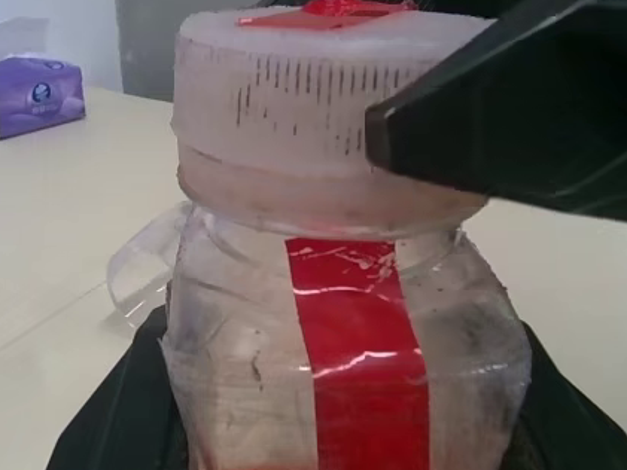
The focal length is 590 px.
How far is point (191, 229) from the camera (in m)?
0.071
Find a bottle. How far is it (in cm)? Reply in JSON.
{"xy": [347, 351], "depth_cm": 5.8}
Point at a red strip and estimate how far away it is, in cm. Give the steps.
Position in the image: (370, 384)
Endpoints: (318, 424), (427, 413)
Size in pixels = sqrt((427 - 318)^2 + (424 - 413)^2) = 110 px
Actual size ≈ 1.1 cm
Distance from the camera = focal length * actual size / size in pixels = 590 * 1.1 / 110 = 5.9 cm
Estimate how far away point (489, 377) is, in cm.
6.0
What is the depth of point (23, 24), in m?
0.631
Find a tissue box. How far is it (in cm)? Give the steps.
Position in the image: (23, 94)
Endpoints: (8, 58), (23, 132)
Size in pixels = sqrt((23 - 8)^2 + (132 - 58)^2) = 76 px
Actual size ≈ 8.1 cm
Distance from the camera = focal length * actual size / size in pixels = 590 * 8.1 / 76 = 62.9 cm
